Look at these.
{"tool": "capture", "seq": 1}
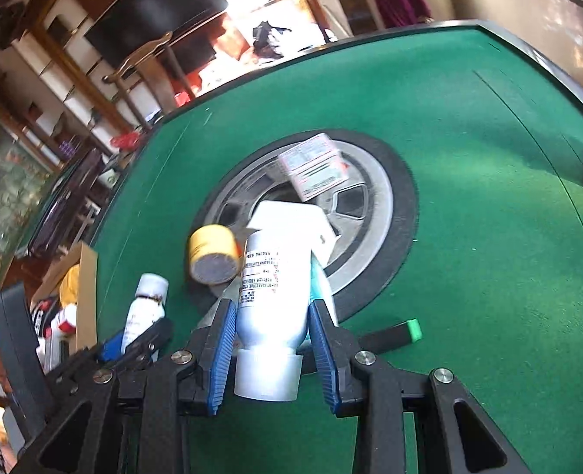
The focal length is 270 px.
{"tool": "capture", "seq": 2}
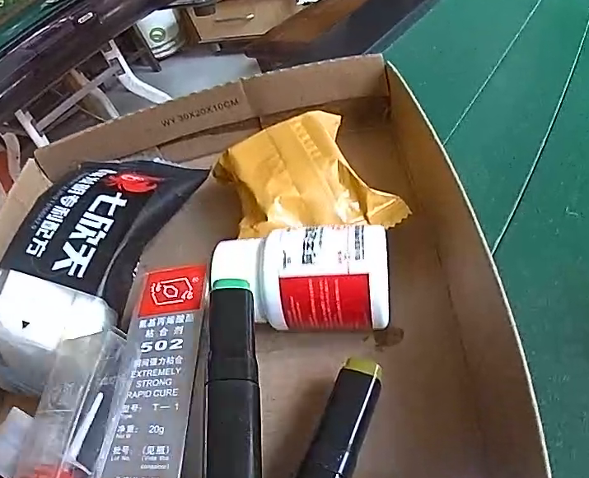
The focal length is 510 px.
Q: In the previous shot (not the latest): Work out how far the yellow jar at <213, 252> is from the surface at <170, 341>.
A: They're about 0.101 meters apart.
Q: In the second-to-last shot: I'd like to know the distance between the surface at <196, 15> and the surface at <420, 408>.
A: roughly 2.275 meters
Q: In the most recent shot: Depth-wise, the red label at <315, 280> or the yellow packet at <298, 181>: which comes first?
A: The closer one is the red label.
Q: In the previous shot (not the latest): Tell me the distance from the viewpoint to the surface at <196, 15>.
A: Approximately 1.387 meters.
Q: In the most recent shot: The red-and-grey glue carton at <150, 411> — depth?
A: 0.132 meters.
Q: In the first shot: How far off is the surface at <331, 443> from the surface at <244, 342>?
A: 0.095 meters
